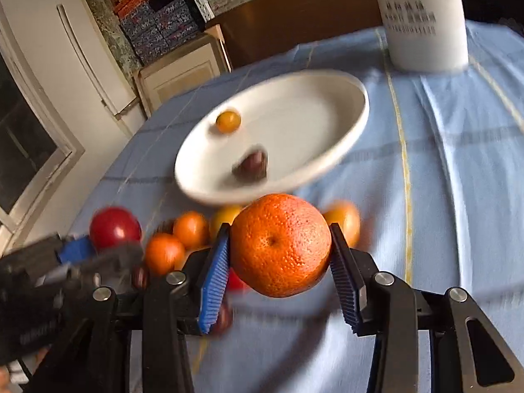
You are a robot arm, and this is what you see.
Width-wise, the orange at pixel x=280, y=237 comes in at 4.2cm.
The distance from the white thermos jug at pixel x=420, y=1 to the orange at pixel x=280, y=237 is 34.6cm.
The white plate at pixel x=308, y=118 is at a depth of 34.0cm.
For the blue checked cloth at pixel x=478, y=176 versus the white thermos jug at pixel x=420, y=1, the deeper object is the white thermos jug.
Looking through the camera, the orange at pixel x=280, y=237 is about 9.8cm away.
